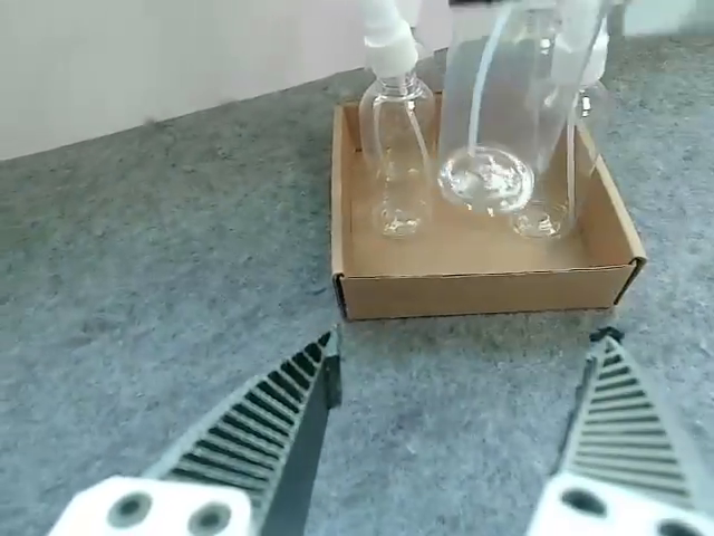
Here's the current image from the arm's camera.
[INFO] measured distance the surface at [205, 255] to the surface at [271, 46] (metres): 0.193
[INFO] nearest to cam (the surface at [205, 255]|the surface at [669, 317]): surface at [669, 317]
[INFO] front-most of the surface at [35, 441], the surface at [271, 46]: surface at [35, 441]
